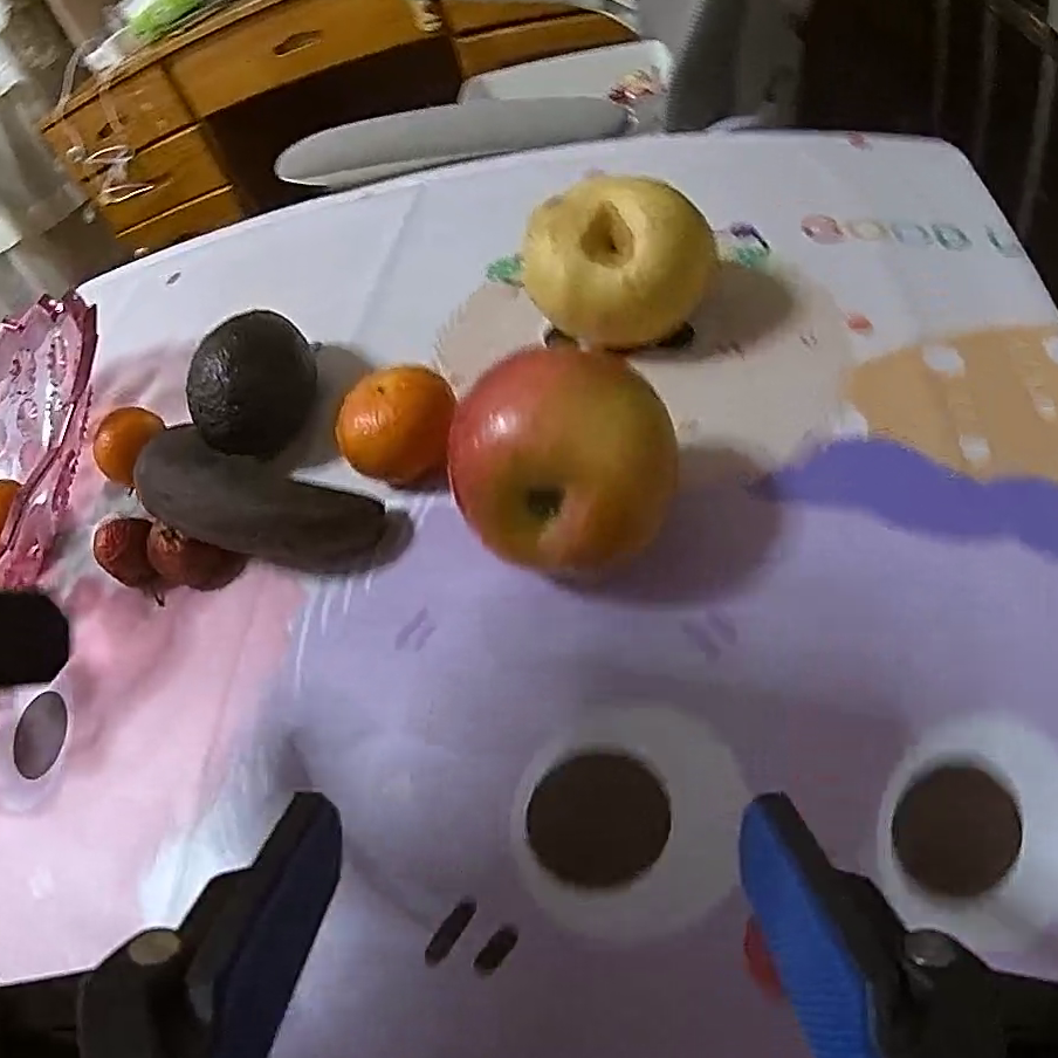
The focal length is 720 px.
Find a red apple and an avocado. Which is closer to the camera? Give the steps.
Red apple: pixel (560, 451), depth ≈ 18.1 cm
Avocado: pixel (254, 366), depth ≈ 25.0 cm
Compare the depths: 18.1 < 25.0
Closer: red apple
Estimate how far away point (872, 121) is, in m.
0.60
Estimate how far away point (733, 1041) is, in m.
0.15
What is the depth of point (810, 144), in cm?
31.4
